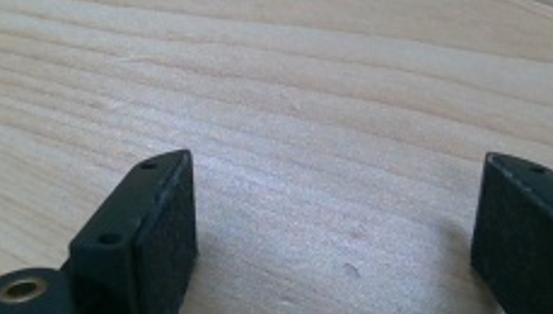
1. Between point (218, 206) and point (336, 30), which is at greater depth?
point (336, 30)
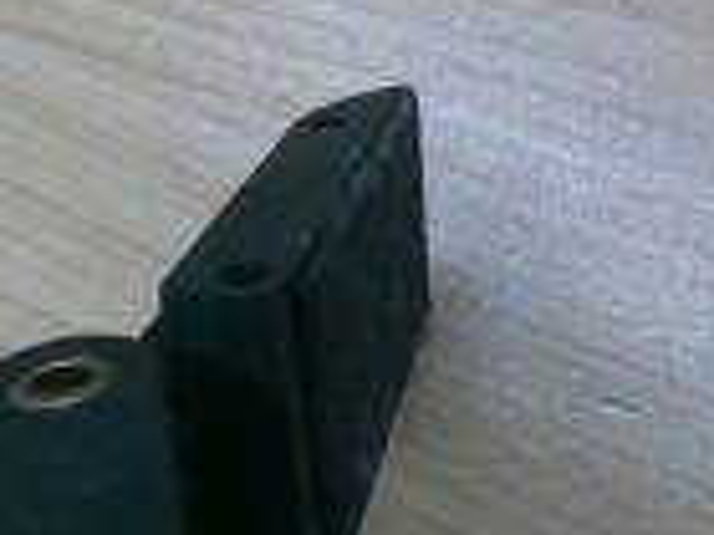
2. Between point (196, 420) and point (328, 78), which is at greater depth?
point (328, 78)
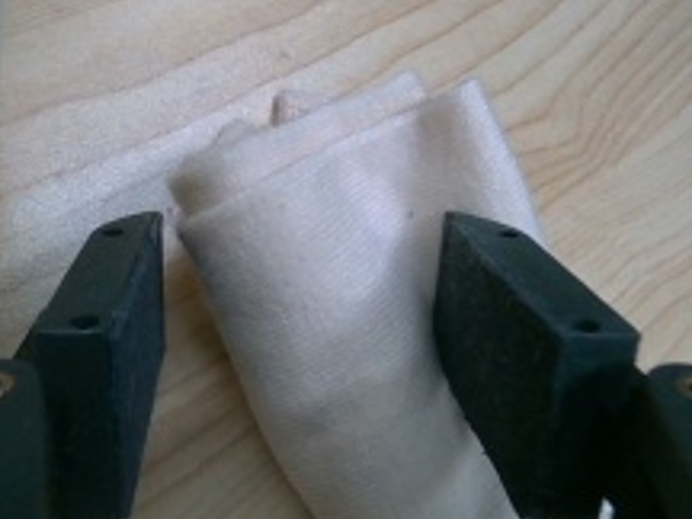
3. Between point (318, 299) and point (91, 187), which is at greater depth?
point (91, 187)
